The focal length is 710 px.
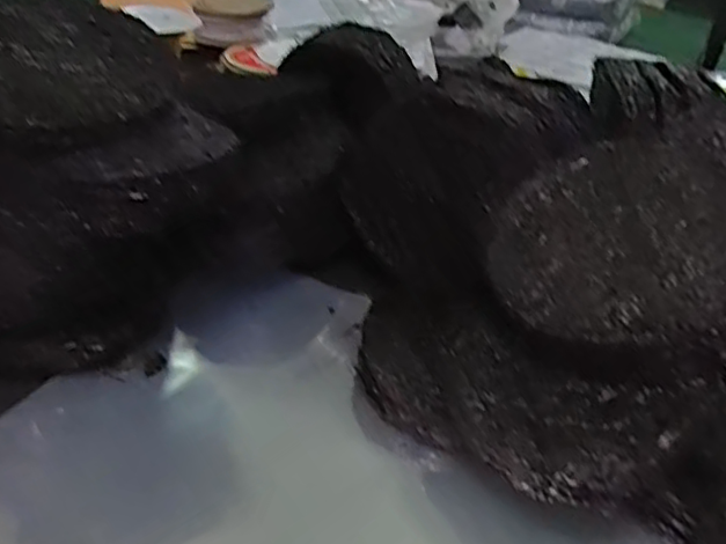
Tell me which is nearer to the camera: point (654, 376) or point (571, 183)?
point (654, 376)

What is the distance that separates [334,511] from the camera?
1.765 ft

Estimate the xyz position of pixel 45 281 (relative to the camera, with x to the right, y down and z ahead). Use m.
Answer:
(-0.259, 0.007, 0.584)

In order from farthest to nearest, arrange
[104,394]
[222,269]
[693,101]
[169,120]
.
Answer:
[693,101]
[222,269]
[104,394]
[169,120]

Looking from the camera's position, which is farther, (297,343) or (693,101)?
(693,101)

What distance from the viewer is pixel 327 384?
71.7cm

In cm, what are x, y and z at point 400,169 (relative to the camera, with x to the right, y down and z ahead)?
(3.9, -10.7, 73.6)

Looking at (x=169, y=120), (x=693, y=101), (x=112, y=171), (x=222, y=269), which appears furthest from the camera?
(x=693, y=101)

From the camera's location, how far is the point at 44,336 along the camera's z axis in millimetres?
608

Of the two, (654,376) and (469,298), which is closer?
(654,376)

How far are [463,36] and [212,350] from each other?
0.881 meters

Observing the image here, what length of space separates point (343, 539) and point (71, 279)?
0.298m

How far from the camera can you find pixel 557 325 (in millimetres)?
565

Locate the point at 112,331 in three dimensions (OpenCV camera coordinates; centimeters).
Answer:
(-21.8, 5.1, 62.5)

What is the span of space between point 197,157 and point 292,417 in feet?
0.937

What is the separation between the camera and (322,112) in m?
0.837

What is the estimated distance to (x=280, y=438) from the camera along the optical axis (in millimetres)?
689

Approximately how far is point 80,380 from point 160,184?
0.221 m

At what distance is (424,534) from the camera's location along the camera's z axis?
1.815 feet

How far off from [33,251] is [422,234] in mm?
364

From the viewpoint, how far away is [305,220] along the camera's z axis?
29.37 inches

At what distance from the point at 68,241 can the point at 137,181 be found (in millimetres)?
88

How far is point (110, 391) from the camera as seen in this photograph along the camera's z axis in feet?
2.078
